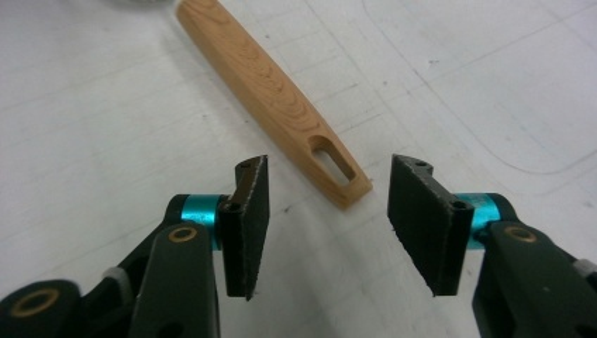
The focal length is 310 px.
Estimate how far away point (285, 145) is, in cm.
12.3
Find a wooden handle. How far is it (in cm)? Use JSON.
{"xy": [275, 102], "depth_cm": 12.3}
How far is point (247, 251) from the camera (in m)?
0.072
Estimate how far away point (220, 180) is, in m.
0.126
